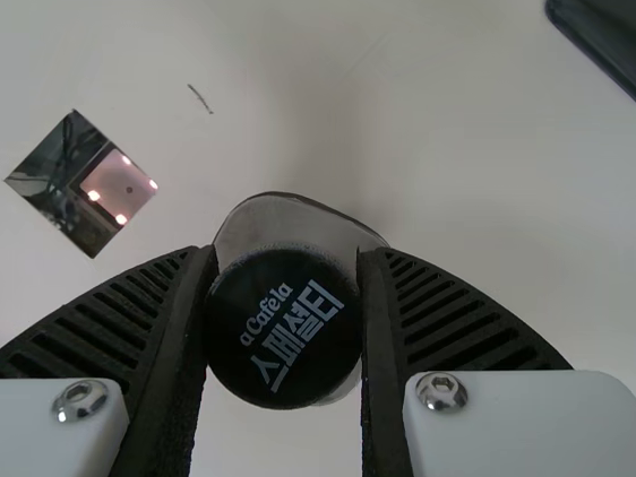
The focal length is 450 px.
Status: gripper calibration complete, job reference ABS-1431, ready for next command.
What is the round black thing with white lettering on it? The top of a drink container
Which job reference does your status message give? ABS-1431
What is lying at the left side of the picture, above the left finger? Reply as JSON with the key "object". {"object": "shiny, mirror-like square"}
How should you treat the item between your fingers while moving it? Keep it upright and grip gently
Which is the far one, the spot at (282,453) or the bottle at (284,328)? spot at (282,453)
